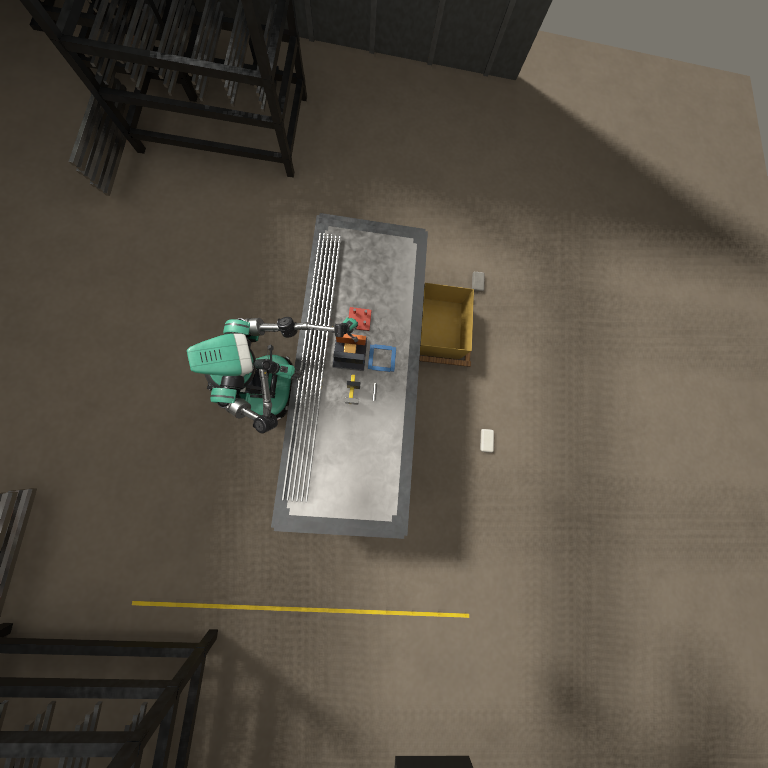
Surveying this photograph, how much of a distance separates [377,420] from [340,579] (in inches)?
61.67

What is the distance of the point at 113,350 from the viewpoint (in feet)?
8.673

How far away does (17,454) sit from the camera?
2427 mm

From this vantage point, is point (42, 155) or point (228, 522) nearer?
point (228, 522)

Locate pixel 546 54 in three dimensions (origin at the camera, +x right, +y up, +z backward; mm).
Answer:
(2137, 4332, -3810)

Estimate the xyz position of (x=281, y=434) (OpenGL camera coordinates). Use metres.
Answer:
(-0.943, -0.465, -2.666)

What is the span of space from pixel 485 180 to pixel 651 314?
2438 mm

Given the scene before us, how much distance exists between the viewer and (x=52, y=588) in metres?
2.295

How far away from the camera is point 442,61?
11.680 ft

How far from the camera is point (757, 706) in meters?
2.681

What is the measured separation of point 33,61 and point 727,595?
891.7 cm

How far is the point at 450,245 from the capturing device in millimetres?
3180

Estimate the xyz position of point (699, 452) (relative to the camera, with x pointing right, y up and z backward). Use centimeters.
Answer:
(333.0, -72.3, -305.9)

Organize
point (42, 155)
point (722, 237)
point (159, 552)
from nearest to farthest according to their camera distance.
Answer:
point (159, 552)
point (42, 155)
point (722, 237)

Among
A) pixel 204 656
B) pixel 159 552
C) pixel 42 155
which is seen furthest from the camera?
pixel 42 155

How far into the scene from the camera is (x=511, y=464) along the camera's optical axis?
283.5cm

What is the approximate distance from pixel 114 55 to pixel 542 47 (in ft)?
15.921

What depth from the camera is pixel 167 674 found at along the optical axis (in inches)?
89.57

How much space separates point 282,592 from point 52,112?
5242 millimetres

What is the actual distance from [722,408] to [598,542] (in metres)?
2.106

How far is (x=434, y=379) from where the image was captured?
2.903 metres

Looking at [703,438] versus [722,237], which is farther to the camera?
[722,237]

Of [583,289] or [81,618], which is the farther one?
[583,289]
